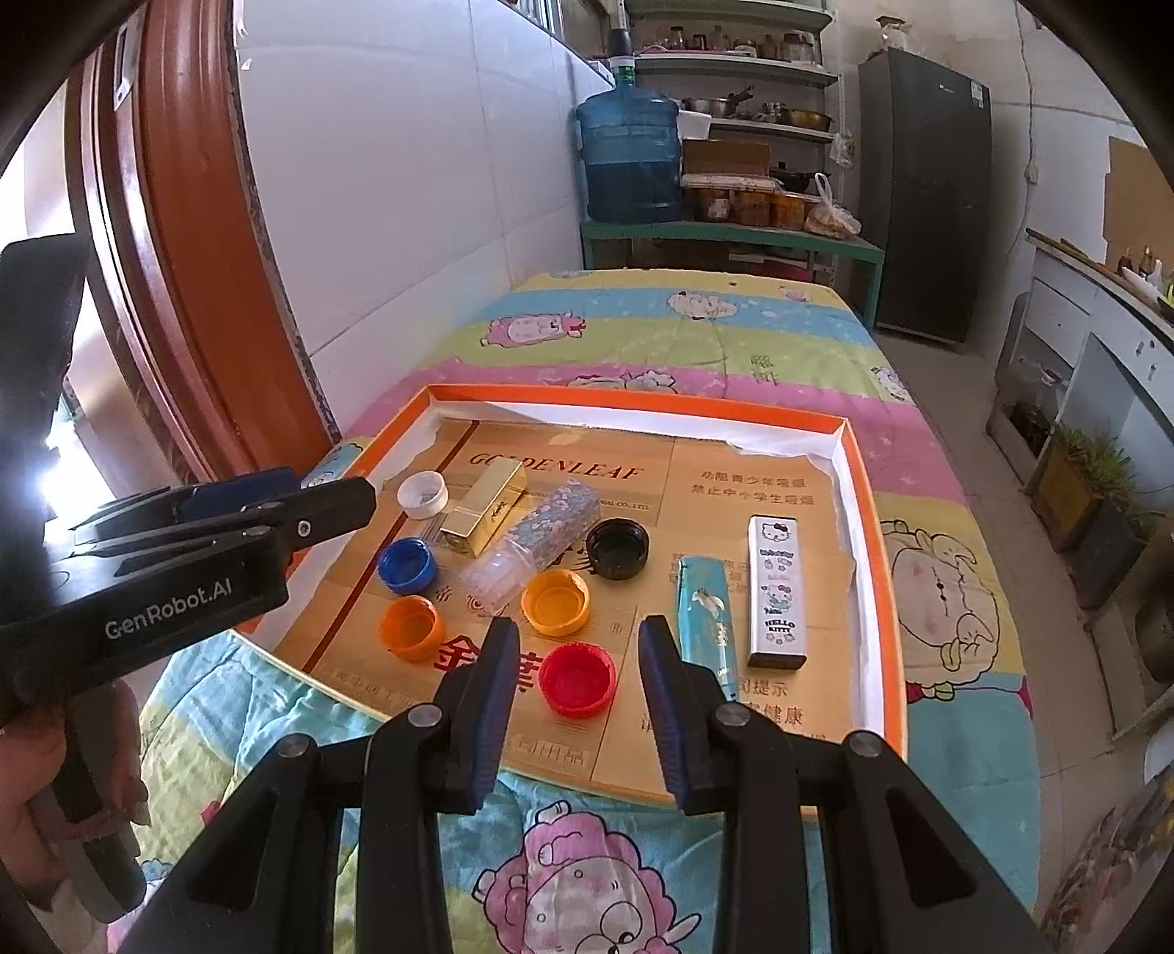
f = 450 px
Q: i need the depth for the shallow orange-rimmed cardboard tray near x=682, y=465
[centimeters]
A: approx. 27.5 centimeters
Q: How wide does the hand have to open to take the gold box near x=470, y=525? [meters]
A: approx. 0.024 meters
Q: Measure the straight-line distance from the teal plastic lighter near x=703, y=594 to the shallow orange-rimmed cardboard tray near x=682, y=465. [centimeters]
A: approx. 10.7 centimeters
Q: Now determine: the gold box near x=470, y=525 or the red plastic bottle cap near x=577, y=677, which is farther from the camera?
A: the gold box
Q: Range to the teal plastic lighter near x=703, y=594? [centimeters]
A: approx. 19.0 centimeters
